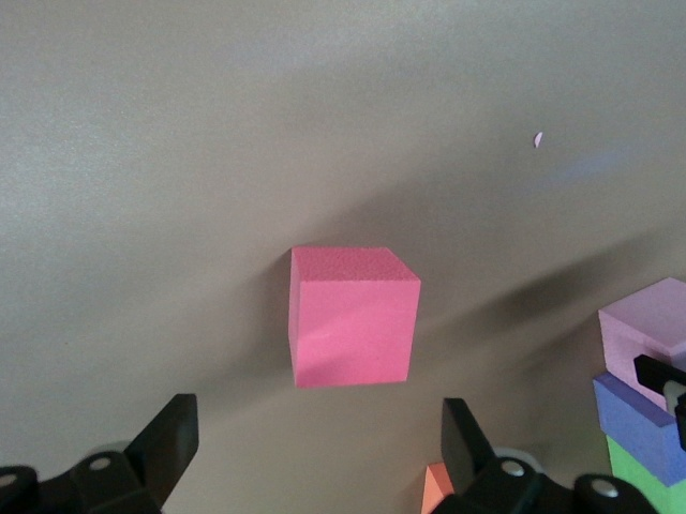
(1) Tap the green block @ (644, 472) on its left side, camera view. Does the green block @ (644, 472) end up closer or farther, relative to the red block @ (353, 327)?
Solution: farther
(2) If a scanner swept across the photo starting from its left edge, which would it reach first, the green block @ (644, 472) or the red block @ (353, 327)?
Solution: the red block
(3) Turn this photo upside down. Is the purple block @ (638, 423) then to the left or right of the gripper?
Solution: left
(4) Would a line sliding down from the top of the photo reach the red block @ (353, 327) before the purple block @ (638, 423)?
Solution: yes
